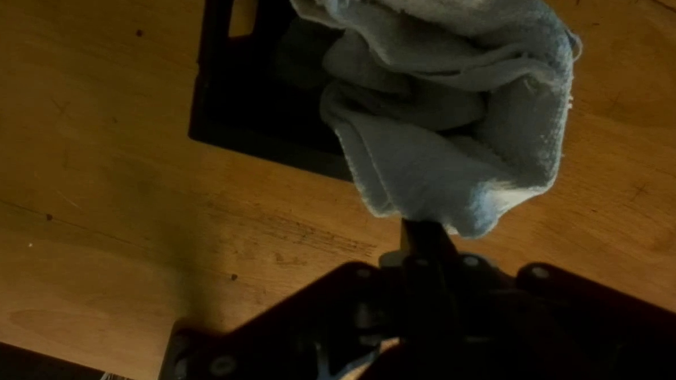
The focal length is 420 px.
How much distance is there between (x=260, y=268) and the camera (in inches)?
13.90

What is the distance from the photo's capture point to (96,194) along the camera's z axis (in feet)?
1.09

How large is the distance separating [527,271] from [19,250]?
39.9 cm

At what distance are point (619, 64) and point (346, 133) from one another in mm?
221

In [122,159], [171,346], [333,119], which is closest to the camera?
[333,119]

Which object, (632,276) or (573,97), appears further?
(632,276)

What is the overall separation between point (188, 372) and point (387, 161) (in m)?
0.11

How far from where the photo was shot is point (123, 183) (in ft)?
1.07

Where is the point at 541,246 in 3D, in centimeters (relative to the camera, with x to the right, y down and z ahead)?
(16.5, 4.6, 33.6)

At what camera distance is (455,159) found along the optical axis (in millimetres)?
164

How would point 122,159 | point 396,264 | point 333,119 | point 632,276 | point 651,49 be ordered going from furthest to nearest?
point 632,276 → point 122,159 → point 651,49 → point 333,119 → point 396,264

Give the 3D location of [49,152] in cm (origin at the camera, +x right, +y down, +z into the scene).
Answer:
(-21.7, -2.8, 31.9)

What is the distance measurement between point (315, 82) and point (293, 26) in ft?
0.12

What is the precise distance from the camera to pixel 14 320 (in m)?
0.39

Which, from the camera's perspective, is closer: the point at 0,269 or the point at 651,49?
the point at 651,49

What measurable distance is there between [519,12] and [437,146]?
0.181 ft

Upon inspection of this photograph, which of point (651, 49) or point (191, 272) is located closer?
point (651, 49)

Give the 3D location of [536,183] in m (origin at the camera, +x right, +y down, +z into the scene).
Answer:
(0.074, -0.003, 0.155)

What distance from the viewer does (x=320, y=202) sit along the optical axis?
0.33 m

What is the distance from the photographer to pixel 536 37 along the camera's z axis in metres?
0.14

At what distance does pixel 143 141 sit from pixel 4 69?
10.2cm

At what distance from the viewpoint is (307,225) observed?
33.5cm

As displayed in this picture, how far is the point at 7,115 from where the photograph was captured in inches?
12.17
